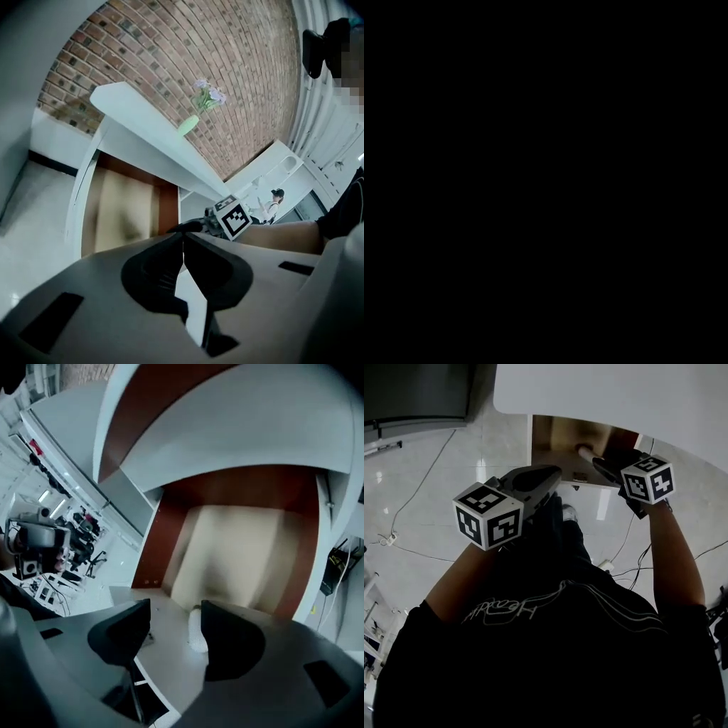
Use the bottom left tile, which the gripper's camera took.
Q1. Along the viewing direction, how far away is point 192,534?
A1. about 287 millimetres

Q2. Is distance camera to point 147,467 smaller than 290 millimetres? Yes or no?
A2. yes

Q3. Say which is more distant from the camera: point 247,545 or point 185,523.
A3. point 185,523

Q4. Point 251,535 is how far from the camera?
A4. about 195 millimetres

